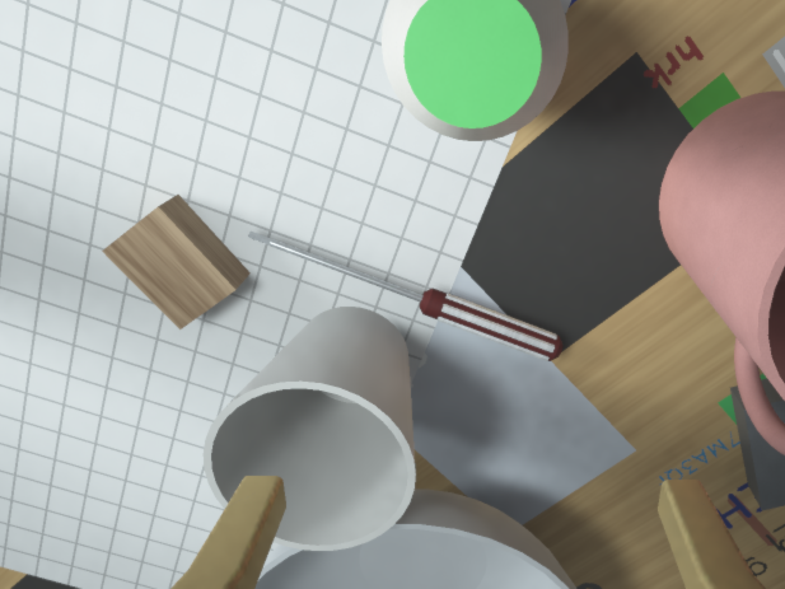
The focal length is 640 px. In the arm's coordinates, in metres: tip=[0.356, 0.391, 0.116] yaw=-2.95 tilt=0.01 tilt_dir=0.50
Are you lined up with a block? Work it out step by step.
Block: at (177, 261)
Spot straight below the gripper: (478, 259)
Offset right in the image ≈ -0.131 m
Offset up in the image ≈ 0.005 m
Image right, in the arm's axes = (cos(yaw), sin(yaw)) = (cos(-2.95), sin(-2.95)) = (-0.982, -0.190)
Image up, in the arm's axes = (-sin(yaw), cos(yaw)) = (0.190, -0.982)
Move = offset right × image right + offset up × image up = -0.131 × (-0.982, -0.190) + 0.005 × (0.190, -0.982) = (0.130, 0.020) m
Goal = tip + move = (0.356, 0.391) + (0.130, 0.020) = (0.486, 0.411) m
Length of the move = √(0.130² + 0.020²) = 0.132 m
Lined up (within 0.02 m)? 0.132 ≥ 0.02, so no
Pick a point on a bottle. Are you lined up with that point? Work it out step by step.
Bottle: at (475, 52)
Spot straight below the gripper: (478, 259)
Offset right in the image ≈ -0.001 m
Offset up in the image ≈ 0.100 m
Image right, in the arm's axes = (cos(yaw), sin(yaw)) = (cos(-2.95), sin(-2.95)) = (-0.982, -0.190)
Image up, in the arm's axes = (-sin(yaw), cos(yaw)) = (0.190, -0.982)
Move = offset right × image right + offset up × image up = -0.001 × (-0.982, -0.190) + 0.100 × (0.190, -0.982) = (0.020, -0.098) m
Goal = tip + move = (0.356, 0.391) + (0.020, -0.098) = (0.376, 0.293) m
Length of the move = √(0.020² + (-0.098)²) = 0.100 m
Lined up (within 0.02 m)? 0.100 ≥ 0.02, so no
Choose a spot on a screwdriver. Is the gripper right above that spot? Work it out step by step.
Screwdriver: at (453, 311)
Spot straight below the gripper: (478, 259)
Offset right in the image ≈ -0.011 m
Offset up in the image ≈ -0.020 m
Image right, in the arm's axes = (cos(yaw), sin(yaw)) = (cos(-2.95), sin(-2.95)) = (-0.982, -0.190)
Image up, in the arm's axes = (-sin(yaw), cos(yaw)) = (0.190, -0.982)
Move = offset right × image right + offset up × image up = -0.011 × (-0.982, -0.190) + (-0.020) × (0.190, -0.982) = (0.007, 0.022) m
Goal = tip + move = (0.356, 0.391) + (0.007, 0.022) = (0.363, 0.413) m
Length of the move = √(0.007² + 0.022²) = 0.023 m
Lined up (within 0.02 m)? 0.023 ≥ 0.02, so no
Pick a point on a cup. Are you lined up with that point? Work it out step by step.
Cup: at (325, 431)
Spot straight below the gripper: (478, 259)
Offset right in the image ≈ -0.072 m
Offset up in the image ≈ -0.080 m
Image right, in the arm's axes = (cos(yaw), sin(yaw)) = (cos(-2.95), sin(-2.95)) = (-0.982, -0.190)
Image up, in the arm's axes = (-sin(yaw), cos(yaw)) = (0.190, -0.982)
Move = offset right × image right + offset up × image up = -0.072 × (-0.982, -0.190) + (-0.080) × (0.190, -0.982) = (0.056, 0.092) m
Goal = tip + move = (0.356, 0.391) + (0.056, 0.092) = (0.412, 0.483) m
Length of the move = √(0.056² + 0.092²) = 0.108 m
Lined up (within 0.02 m)? 0.108 ≥ 0.02, so no
